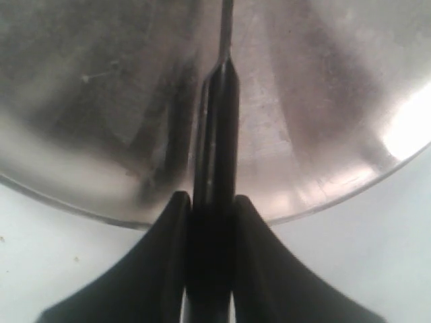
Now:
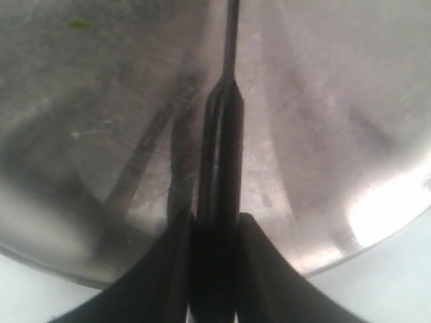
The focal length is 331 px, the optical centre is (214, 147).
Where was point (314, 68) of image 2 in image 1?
out of view
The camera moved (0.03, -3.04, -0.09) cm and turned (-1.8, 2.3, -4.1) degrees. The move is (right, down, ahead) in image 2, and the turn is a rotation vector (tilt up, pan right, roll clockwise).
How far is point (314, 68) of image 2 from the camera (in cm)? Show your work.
In image 1: out of view, so can't triangulate
Depth by eye: about 13.8 cm
